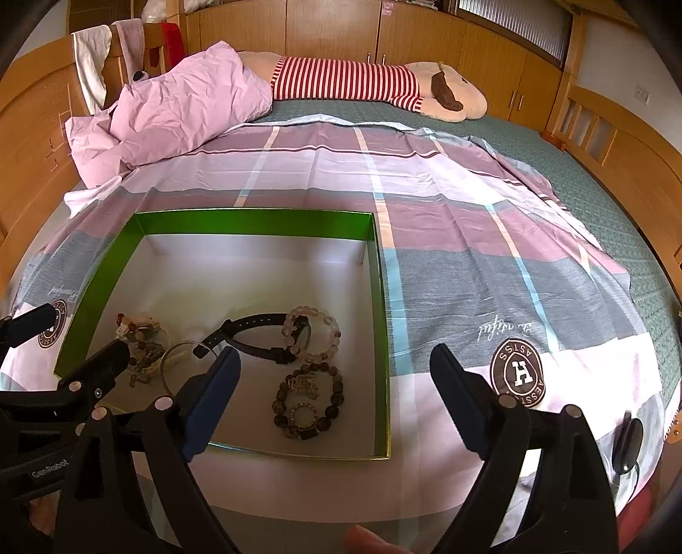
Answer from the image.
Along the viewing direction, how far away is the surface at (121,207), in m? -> 0.349 m.
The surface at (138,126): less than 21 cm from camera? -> No.
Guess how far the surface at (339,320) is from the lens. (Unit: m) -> 0.249 m.
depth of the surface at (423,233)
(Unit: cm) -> 33.5 cm.
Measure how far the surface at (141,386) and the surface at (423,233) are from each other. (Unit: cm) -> 37.6 cm.
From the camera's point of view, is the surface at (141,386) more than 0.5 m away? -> No.
